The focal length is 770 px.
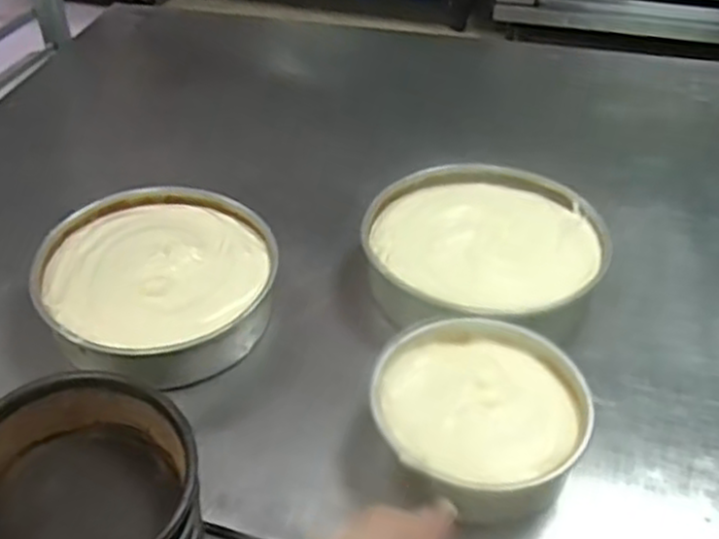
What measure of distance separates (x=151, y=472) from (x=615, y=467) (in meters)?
0.414

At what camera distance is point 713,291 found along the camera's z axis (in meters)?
0.871

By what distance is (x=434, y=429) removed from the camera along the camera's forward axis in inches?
26.89

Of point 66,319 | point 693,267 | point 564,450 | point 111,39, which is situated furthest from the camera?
point 111,39

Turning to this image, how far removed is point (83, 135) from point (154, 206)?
0.484 metres

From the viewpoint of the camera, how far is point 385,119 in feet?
4.390

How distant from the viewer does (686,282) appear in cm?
88.0

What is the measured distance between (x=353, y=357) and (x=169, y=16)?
3.216ft

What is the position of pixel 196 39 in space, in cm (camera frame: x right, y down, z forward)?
(-32.5, -45.8, 150.1)

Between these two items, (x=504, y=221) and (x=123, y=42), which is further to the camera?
(x=123, y=42)

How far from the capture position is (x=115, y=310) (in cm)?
80.2

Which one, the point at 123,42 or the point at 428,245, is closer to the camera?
the point at 428,245

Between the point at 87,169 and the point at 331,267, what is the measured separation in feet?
1.955

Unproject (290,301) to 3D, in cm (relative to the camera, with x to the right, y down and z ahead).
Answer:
(-8.3, 3.7, 89.0)

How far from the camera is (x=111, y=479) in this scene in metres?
0.580

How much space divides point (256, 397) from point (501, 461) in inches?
10.46

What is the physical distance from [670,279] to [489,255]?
20.7 centimetres

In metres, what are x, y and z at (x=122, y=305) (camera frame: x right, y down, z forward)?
(-0.256, 0.038, 0.806)

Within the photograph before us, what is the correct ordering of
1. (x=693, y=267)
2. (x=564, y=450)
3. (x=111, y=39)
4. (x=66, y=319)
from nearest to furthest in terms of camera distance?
1. (x=564, y=450)
2. (x=66, y=319)
3. (x=693, y=267)
4. (x=111, y=39)

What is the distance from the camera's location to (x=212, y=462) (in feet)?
2.270

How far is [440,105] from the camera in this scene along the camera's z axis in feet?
4.837

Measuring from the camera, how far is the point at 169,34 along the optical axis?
149.8cm

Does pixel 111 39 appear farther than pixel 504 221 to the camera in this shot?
Yes
